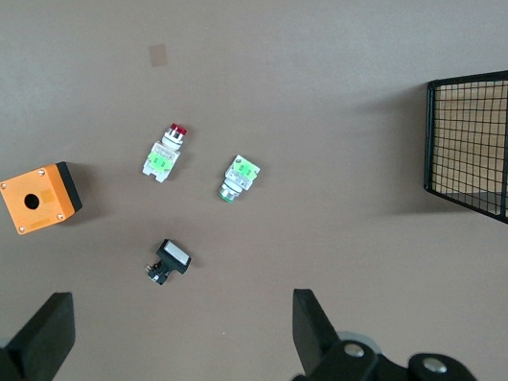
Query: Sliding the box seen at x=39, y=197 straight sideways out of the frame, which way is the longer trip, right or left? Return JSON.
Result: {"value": "right"}
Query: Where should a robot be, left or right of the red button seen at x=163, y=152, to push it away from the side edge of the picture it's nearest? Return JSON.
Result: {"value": "left"}
